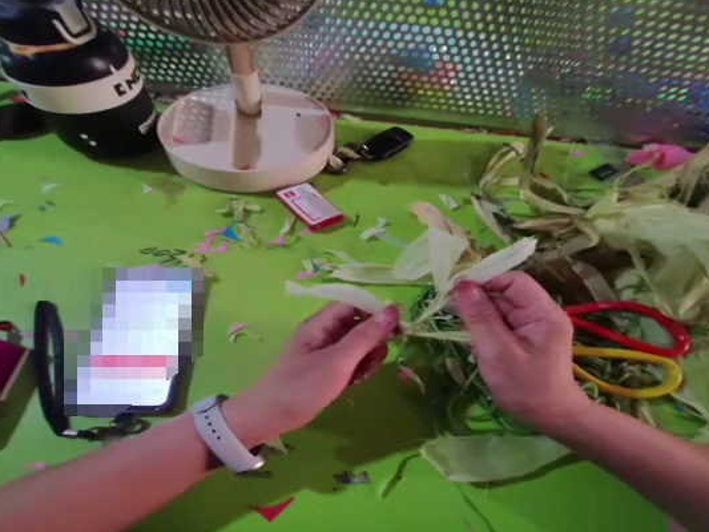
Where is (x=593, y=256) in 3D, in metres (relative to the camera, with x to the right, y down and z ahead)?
(0.229, -0.009, 0.418)

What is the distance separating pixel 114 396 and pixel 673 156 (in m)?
0.676

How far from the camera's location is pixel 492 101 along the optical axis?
0.553m

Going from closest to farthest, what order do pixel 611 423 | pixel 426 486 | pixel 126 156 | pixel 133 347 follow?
pixel 611 423 → pixel 426 486 → pixel 133 347 → pixel 126 156

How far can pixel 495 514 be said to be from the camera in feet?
0.872

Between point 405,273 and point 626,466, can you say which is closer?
point 626,466

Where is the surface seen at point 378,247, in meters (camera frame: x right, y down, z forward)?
(0.022, -0.022, 0.424)

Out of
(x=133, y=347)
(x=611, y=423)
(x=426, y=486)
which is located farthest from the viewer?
(x=133, y=347)

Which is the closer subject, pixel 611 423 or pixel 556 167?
pixel 611 423

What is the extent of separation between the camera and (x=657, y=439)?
0.764 feet

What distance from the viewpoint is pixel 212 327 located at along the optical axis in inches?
13.93

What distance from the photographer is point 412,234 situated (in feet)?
1.448

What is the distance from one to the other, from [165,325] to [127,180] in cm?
23.5

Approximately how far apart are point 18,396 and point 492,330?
356 mm

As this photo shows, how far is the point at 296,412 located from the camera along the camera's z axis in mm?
233

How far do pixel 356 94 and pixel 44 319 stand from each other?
1.548 ft

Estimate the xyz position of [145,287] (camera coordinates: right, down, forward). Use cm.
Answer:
(-18.8, 2.6, 36.4)

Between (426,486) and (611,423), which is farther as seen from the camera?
(426,486)

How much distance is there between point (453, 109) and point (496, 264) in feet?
1.208

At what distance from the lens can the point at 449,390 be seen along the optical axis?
319mm

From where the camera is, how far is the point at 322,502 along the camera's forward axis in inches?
10.41

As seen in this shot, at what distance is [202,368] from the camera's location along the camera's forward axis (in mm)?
329

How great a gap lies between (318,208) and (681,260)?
1.044 feet
